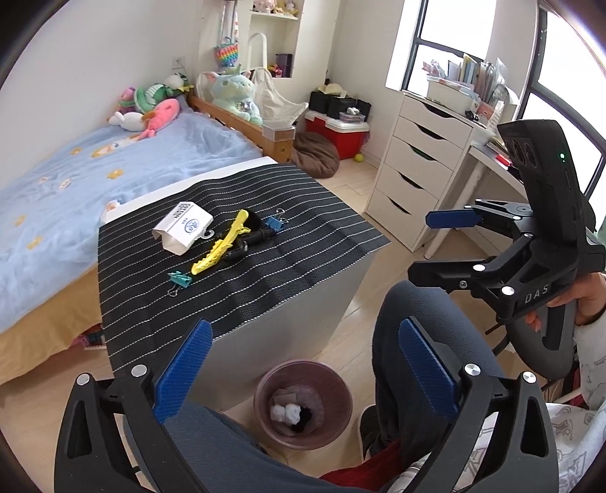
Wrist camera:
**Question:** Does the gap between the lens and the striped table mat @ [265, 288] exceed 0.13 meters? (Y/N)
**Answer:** Y.

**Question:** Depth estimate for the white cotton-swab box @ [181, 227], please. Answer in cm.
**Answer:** Around 27.5 centimeters.

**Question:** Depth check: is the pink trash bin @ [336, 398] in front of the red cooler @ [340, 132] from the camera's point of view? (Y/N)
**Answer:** Y.

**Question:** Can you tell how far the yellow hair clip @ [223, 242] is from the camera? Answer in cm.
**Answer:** Around 29.4 centimeters.

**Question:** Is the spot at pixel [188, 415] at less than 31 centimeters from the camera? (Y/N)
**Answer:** Y.

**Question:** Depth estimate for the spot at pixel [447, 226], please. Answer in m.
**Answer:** Around 0.206 meters.

